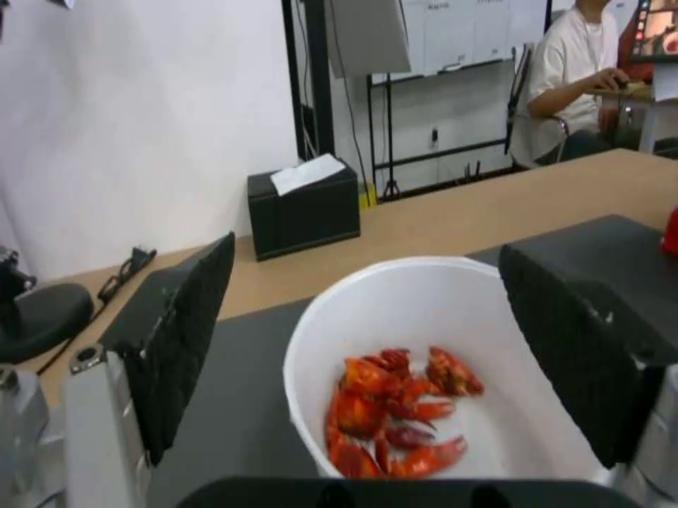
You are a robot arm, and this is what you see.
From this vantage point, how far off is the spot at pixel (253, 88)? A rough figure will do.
67 centimetres or so.
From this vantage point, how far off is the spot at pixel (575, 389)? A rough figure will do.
9 centimetres or so.
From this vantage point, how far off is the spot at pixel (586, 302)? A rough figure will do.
9 centimetres or so.
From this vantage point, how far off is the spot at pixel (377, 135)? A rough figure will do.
294 centimetres or so.
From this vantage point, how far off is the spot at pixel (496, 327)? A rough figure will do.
32 centimetres or so.
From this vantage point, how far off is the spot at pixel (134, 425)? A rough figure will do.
8 centimetres or so.
